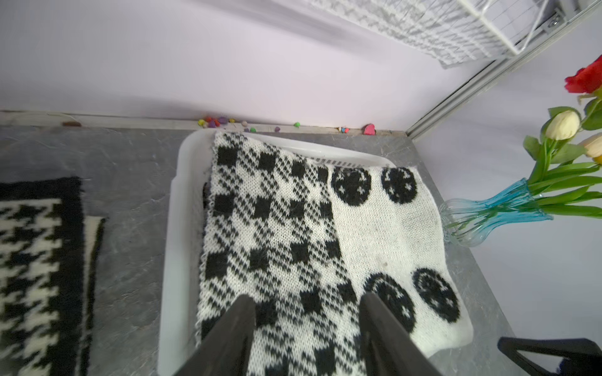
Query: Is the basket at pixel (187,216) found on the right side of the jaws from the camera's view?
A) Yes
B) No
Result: B
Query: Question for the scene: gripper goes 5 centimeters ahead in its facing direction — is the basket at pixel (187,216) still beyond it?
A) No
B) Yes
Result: B
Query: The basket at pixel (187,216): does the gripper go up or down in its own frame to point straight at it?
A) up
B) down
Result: B
